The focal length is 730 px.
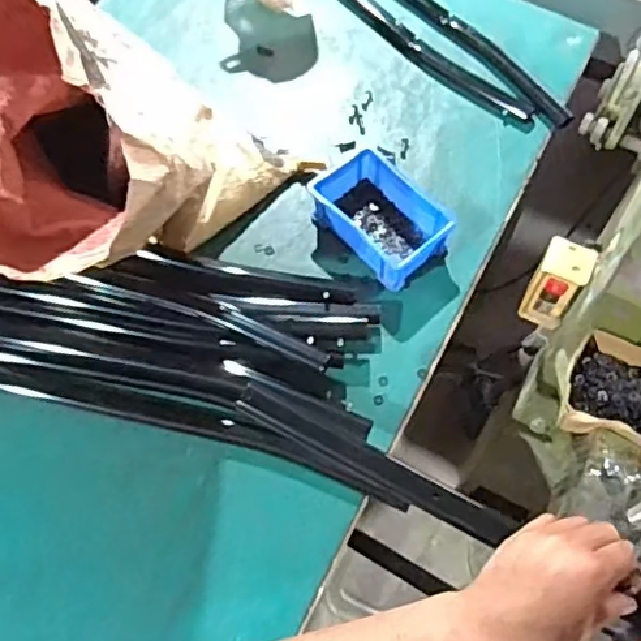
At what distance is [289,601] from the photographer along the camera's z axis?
666 millimetres

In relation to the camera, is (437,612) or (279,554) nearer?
(437,612)

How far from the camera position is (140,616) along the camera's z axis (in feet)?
2.15

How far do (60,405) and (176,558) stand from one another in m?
0.19

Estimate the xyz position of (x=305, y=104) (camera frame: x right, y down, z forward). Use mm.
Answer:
(-15, -274, 942)

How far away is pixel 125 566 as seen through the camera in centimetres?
67.4

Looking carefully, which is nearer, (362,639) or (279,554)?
(362,639)

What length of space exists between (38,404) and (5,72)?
12.30 inches

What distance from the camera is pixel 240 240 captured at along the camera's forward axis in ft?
2.79

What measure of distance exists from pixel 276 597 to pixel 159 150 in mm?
401

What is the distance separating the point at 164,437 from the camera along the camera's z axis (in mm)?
728

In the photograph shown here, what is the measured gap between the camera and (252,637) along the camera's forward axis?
0.65 metres

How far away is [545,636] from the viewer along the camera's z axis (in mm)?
426

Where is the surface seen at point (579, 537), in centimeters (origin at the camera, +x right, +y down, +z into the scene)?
(16.8, 14.0, 45.8)

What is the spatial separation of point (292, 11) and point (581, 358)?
2.071 feet

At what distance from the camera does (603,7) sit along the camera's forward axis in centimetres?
99.7

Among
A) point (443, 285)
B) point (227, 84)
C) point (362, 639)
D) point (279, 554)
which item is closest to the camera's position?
point (362, 639)

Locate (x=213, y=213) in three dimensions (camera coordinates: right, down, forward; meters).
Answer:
(-0.113, -0.117, 0.814)

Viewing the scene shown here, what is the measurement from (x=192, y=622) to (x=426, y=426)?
2.836 ft

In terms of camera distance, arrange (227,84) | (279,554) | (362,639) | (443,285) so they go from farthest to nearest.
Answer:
(227,84), (443,285), (279,554), (362,639)

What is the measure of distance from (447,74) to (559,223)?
3.091ft

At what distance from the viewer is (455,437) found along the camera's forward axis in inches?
55.94
